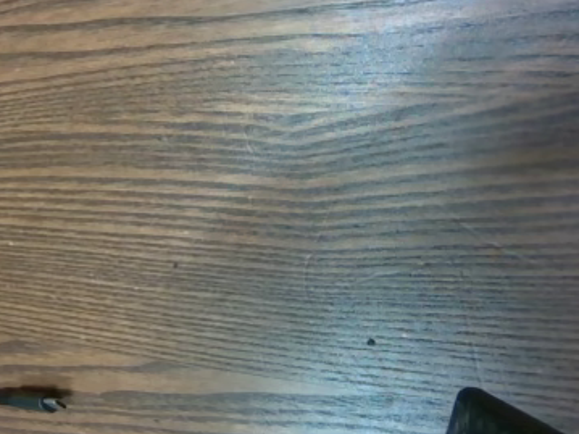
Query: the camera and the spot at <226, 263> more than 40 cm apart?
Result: no
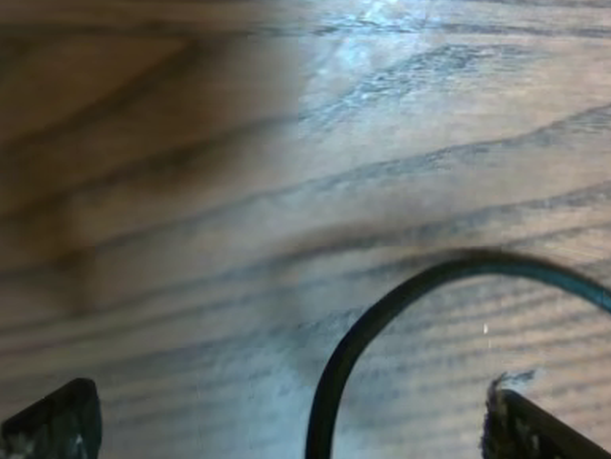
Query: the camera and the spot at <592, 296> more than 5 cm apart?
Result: yes
